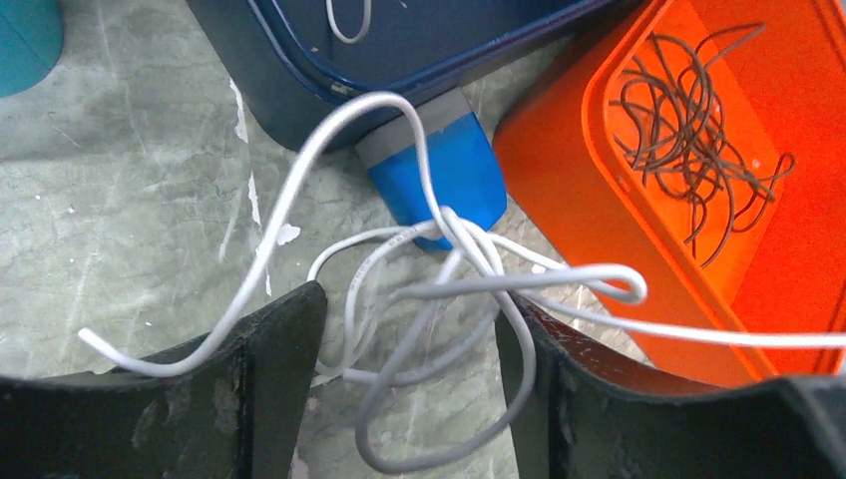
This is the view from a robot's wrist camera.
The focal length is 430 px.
If the orange tray located at (770, 288) stays put, does the blue eraser located at (468, 182) need a nudge closer to the camera or farther from the camera to meet it?
[A] farther [B] closer
Answer: A
If the robot picked up the blue eraser located at (468, 182), which horizontal direction would it need to carry it to reach the orange tray located at (770, 288)?
[A] left [B] right
Answer: B
If the navy tray located at (436, 42) is moved to line up with the still gripper, must that move be to the right?
[A] Yes [B] No
Answer: B
If someone slid the orange tray located at (770, 288) over to the navy tray located at (436, 42), would it travel up or down in the frame?
[A] down [B] up
Answer: B
